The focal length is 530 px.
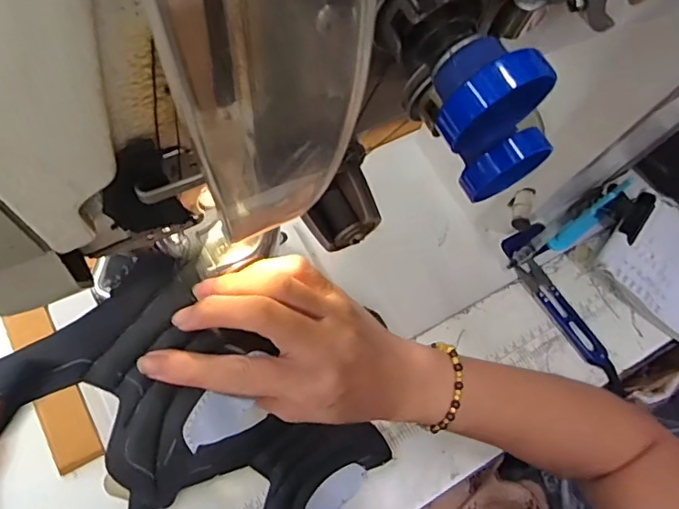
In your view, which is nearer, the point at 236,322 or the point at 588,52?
the point at 236,322

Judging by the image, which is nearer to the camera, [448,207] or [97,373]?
[97,373]

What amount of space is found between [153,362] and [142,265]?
4.7 centimetres

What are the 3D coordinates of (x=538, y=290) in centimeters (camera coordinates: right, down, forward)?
(18.9, 3.4, 49.8)

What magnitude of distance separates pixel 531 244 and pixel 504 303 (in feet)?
0.21

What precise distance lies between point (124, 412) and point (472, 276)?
35.2cm

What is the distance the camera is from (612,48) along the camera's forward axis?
11.54 inches

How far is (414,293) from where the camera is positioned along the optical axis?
1.633ft

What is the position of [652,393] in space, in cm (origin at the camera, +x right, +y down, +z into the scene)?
(31.5, 13.9, 52.9)

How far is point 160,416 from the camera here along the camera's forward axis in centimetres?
24.1

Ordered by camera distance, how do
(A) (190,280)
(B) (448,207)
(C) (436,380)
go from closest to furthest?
1. (A) (190,280)
2. (C) (436,380)
3. (B) (448,207)

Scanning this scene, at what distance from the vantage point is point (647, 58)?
280 millimetres

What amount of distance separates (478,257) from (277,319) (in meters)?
0.33

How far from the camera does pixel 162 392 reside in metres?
0.24

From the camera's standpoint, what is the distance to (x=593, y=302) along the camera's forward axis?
0.50 metres

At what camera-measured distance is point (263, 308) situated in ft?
0.75

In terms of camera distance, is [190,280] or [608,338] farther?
[608,338]

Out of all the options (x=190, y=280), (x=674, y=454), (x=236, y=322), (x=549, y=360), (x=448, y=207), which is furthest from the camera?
(x=448, y=207)

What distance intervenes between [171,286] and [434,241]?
30.7cm

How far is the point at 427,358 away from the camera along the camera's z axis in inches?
12.03

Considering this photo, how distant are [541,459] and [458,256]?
207 mm

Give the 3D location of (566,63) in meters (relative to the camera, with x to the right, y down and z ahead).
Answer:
(0.141, -0.119, 0.327)

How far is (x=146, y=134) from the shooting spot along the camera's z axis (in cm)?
12.2
